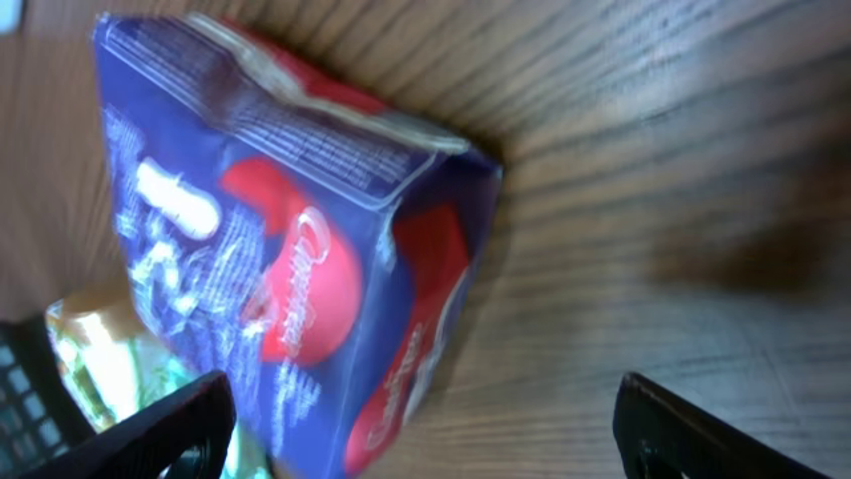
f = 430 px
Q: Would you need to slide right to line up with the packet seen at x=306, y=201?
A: No.
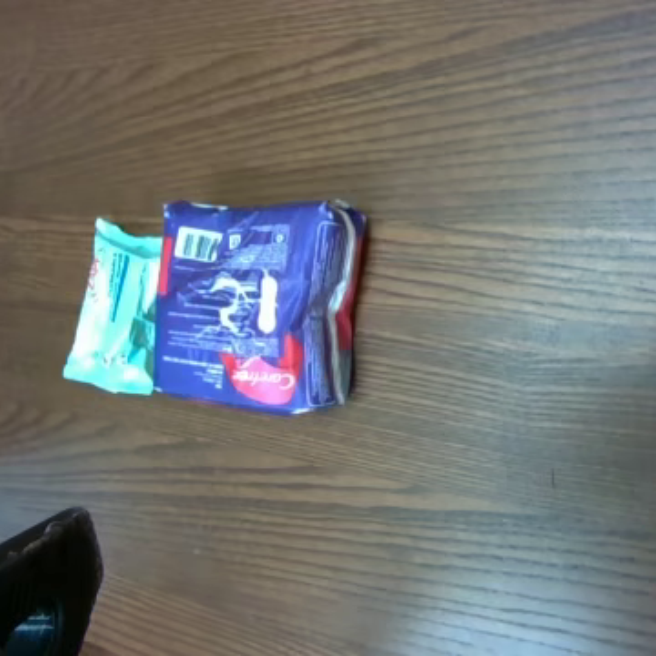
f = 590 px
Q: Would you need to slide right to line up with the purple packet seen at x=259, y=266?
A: No.
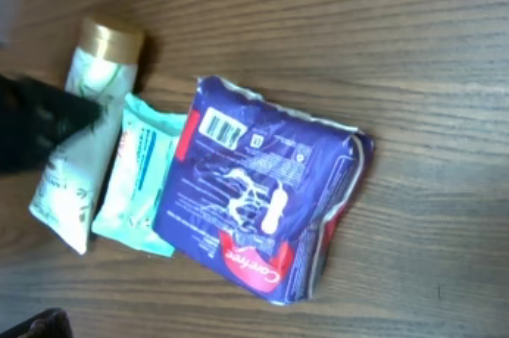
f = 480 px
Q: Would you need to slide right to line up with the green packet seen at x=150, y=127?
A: No.
